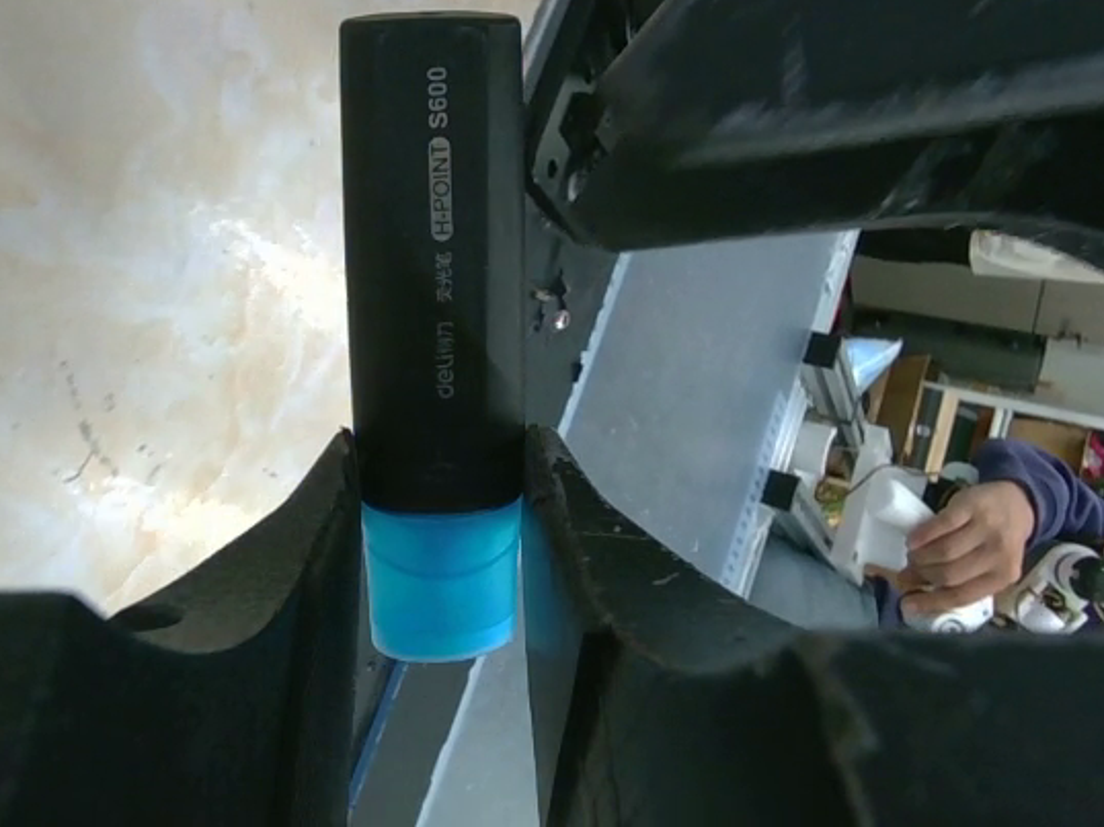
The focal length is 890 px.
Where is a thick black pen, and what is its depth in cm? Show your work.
Location: (431, 253)
Opposite edges: (349, 339), (522, 335)
Apparent size = √((522 - 349)² + (339 - 335)²) = 173 px
Real size ≈ 2.5 cm
Distance = focal length · real size / apparent size = 890 · 2.5 / 173 = 12.9 cm
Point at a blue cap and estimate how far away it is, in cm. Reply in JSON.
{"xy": [440, 583], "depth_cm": 14.5}
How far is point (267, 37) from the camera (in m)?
0.22
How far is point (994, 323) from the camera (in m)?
3.42
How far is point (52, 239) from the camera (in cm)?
18.2
